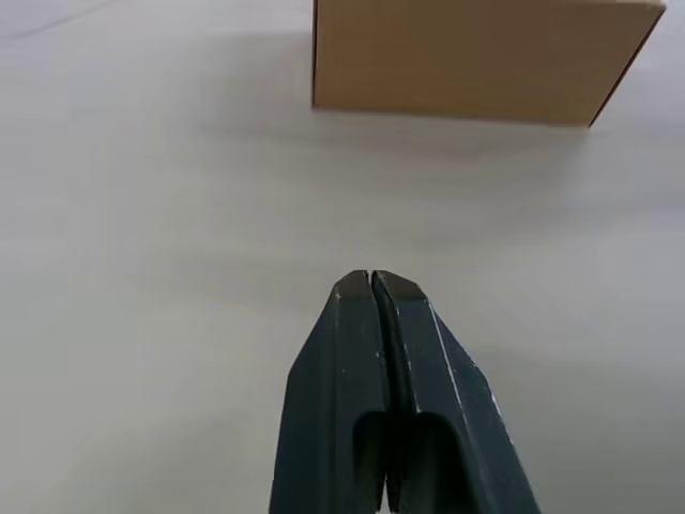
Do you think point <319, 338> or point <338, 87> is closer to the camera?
point <319, 338>

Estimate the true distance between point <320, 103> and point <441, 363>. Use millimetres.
about 183 mm

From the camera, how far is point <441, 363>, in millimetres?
about 63 mm

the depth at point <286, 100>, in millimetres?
about 225 mm

